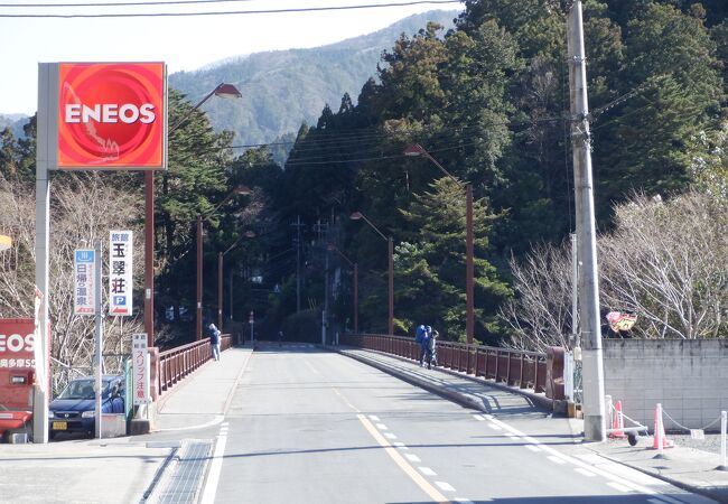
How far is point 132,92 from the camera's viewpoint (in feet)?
71.8

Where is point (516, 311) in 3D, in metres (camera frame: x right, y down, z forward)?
(9.49, 3.72, 64.19)

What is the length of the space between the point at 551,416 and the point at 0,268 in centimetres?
2693

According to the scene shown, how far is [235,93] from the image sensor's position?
26.8 m

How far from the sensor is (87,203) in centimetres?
4978

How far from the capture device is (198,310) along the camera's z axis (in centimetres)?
5109

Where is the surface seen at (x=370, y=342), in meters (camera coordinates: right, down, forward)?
(0.42, 6.12, 70.12)

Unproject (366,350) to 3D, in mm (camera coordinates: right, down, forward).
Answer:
(191, 6696, 70625)

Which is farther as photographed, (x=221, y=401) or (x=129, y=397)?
(x=221, y=401)

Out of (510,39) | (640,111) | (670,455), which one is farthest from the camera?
(510,39)

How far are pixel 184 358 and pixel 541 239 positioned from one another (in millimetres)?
35316

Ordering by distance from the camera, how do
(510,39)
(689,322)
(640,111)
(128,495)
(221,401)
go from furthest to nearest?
(510,39), (640,111), (689,322), (221,401), (128,495)

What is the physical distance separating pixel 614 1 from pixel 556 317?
3300 centimetres

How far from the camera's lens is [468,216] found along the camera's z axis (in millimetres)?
37406

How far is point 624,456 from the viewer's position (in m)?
16.9

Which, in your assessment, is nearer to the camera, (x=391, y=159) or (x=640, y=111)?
(x=640, y=111)

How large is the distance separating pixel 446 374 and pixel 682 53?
36.1 metres

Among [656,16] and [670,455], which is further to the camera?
[656,16]

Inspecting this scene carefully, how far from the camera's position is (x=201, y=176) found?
7494 cm

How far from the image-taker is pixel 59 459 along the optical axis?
1652 centimetres

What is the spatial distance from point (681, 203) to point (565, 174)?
28518 millimetres

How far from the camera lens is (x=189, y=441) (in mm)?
18750

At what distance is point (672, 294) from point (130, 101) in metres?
24.9
